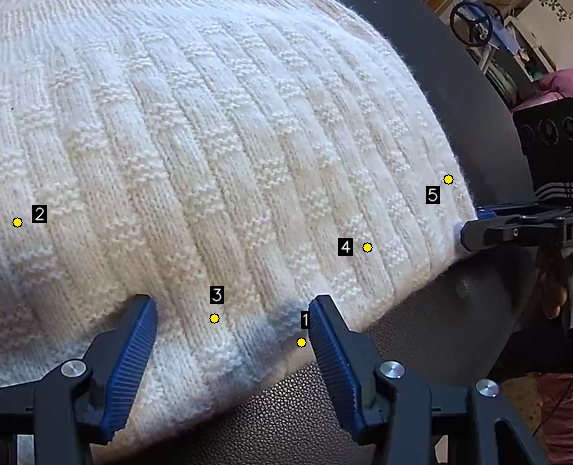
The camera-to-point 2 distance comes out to 3.4 in.
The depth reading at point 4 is 6.3 in.
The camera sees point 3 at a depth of 4.7 in.
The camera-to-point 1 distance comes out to 5.4 in.
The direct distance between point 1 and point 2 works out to 4.6 in.
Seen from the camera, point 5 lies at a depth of 8.4 in.
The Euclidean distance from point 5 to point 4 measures 3.9 in.
